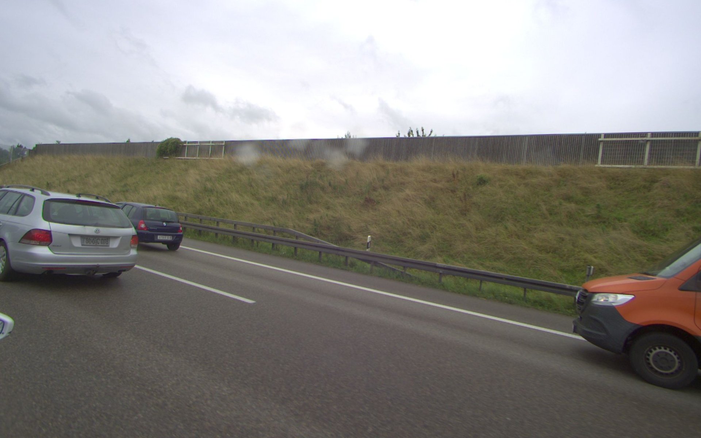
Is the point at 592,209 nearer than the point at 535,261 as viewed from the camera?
No

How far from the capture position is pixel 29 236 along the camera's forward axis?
16.7ft

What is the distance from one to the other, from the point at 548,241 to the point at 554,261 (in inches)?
40.1

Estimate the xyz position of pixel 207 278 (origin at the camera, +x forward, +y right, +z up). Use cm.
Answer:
(805, -324, -106)

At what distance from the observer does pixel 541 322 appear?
8.18 metres

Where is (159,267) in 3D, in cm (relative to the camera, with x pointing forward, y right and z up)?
(555, -297, -57)

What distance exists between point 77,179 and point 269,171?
28.4 metres

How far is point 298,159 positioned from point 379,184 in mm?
10932

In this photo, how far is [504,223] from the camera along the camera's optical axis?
16.8 m

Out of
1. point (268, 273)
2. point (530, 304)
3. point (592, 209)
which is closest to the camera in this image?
point (268, 273)

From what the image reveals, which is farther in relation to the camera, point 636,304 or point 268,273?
point 268,273

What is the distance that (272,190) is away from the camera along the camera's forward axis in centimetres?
2496

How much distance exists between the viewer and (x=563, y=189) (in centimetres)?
1855

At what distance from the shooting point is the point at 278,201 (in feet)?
78.9

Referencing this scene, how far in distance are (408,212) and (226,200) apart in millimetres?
13875

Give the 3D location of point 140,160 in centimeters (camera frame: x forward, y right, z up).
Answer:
(4262, -2505, 777)

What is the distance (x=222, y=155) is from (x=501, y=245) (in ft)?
97.1

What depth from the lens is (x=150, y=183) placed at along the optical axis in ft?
112

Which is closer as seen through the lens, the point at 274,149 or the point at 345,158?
the point at 345,158

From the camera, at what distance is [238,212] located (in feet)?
80.3

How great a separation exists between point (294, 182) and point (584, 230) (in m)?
18.5

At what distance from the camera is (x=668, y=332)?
4742 mm

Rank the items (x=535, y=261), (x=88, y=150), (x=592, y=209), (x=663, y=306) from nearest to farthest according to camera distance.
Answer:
(x=663, y=306) < (x=535, y=261) < (x=592, y=209) < (x=88, y=150)
